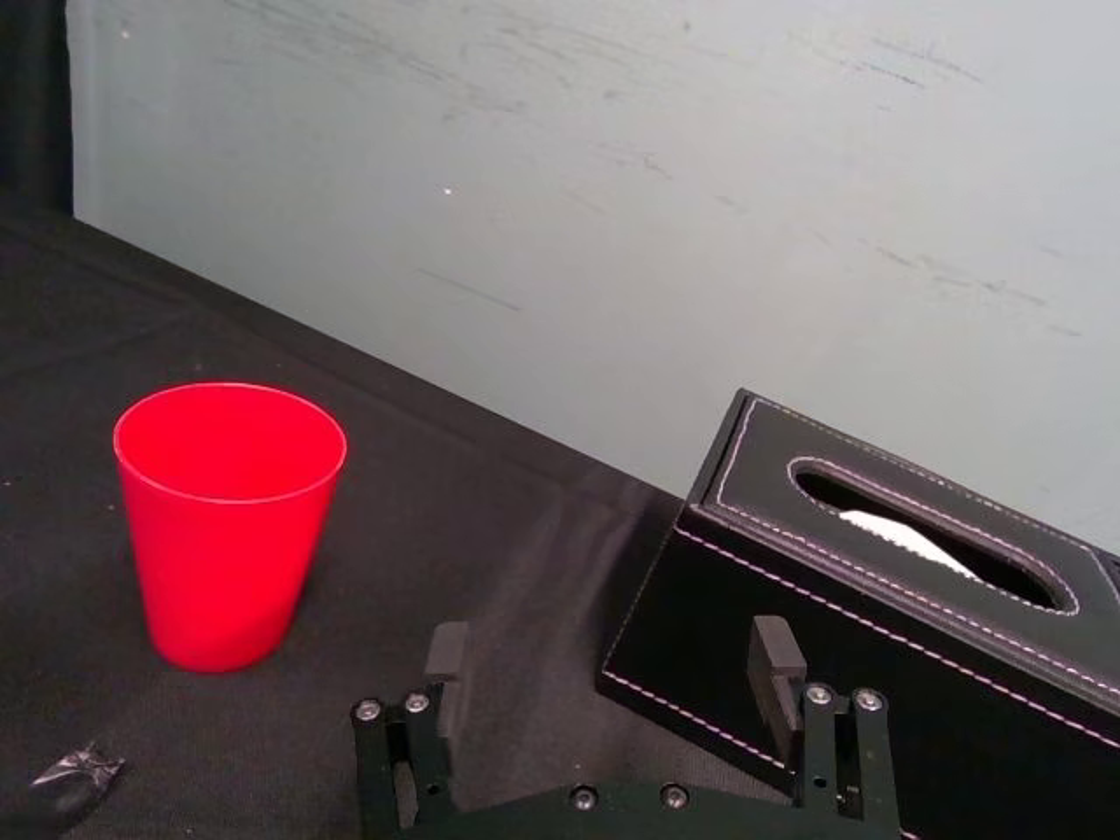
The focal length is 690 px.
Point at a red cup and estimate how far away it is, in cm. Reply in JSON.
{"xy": [231, 464], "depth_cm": 24.6}
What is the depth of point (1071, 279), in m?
0.56
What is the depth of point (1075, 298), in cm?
56.3
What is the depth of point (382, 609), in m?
0.28
